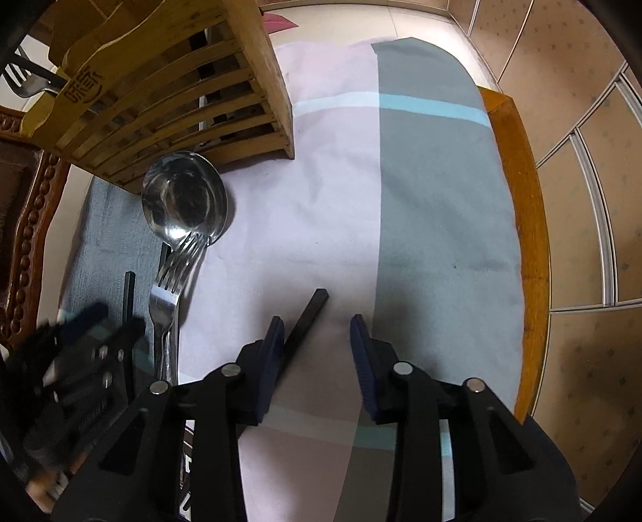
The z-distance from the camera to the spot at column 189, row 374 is 139 mm.
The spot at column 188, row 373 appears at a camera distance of 140 mm.
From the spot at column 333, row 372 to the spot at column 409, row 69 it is 238 mm.
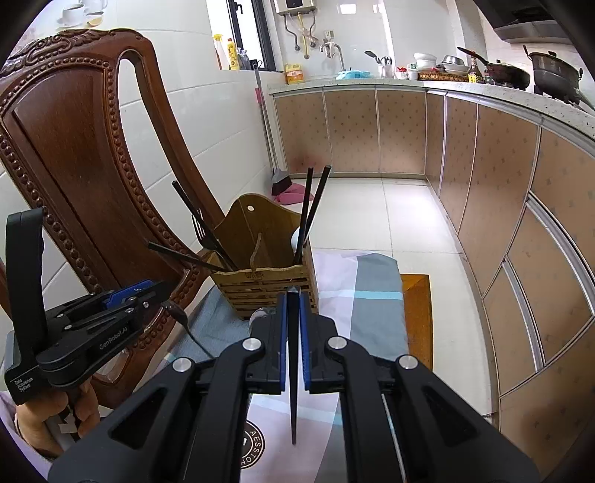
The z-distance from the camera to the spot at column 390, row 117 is 1491 mm.
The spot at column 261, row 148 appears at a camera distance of 1439 mm.
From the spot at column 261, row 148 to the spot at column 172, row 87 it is 826 mm.
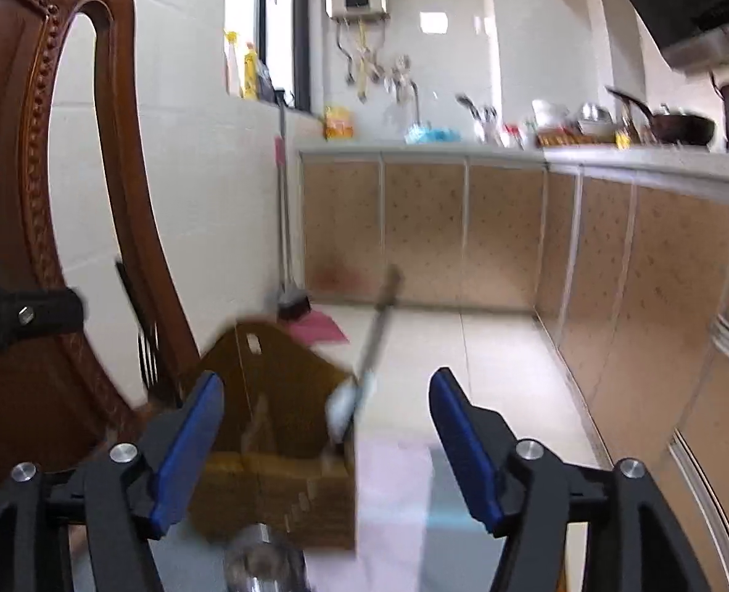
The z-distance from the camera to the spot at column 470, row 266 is 1857 mm.
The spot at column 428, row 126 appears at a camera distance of 2119 mm.
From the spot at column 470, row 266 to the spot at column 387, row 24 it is 1571 mm.
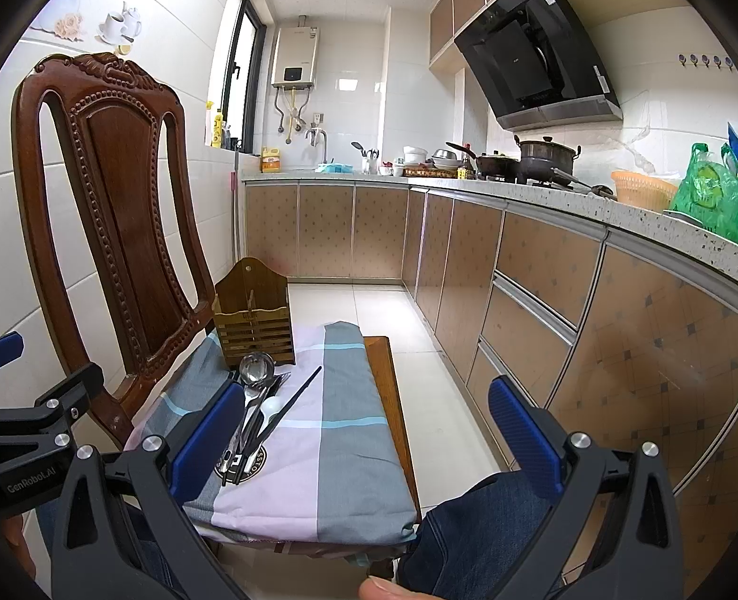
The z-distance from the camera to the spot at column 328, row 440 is 393 mm.
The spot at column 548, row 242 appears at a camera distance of 639 mm.
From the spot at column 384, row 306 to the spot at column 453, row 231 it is 809 mm.
